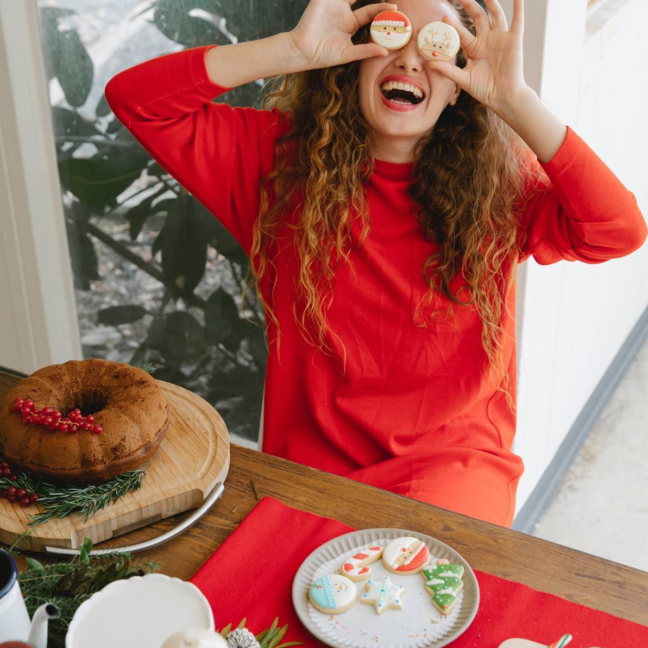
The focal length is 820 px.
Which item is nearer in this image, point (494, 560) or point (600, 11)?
point (494, 560)

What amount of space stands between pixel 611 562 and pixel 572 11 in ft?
3.82

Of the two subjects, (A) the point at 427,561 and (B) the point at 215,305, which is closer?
(A) the point at 427,561

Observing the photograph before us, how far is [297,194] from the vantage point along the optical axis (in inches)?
60.9

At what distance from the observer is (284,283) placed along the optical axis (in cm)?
159

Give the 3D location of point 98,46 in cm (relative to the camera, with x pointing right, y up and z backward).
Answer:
(-63, 78, -229)

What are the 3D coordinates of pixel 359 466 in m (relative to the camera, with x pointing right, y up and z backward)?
(0.07, -0.28, -1.58)

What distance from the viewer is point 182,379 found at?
2678mm

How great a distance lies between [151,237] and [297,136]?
103cm

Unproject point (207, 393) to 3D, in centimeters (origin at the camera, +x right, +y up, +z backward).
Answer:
(-38, -23, -267)

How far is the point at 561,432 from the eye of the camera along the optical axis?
2.52 meters

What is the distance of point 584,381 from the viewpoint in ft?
8.61

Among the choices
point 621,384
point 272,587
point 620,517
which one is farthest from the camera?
point 621,384

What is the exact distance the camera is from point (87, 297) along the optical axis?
8.49 feet

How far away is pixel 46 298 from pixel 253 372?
0.68 m

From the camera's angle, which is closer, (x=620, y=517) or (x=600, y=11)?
(x=600, y=11)

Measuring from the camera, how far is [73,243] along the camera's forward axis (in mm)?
2525

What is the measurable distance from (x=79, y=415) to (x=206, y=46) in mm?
741

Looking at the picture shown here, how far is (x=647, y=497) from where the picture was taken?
8.46 feet

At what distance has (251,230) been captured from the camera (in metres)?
1.65

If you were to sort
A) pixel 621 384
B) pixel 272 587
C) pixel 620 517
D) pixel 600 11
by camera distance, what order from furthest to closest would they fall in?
1. pixel 621 384
2. pixel 620 517
3. pixel 600 11
4. pixel 272 587

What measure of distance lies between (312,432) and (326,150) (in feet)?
1.79

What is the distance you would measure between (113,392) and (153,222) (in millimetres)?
1334
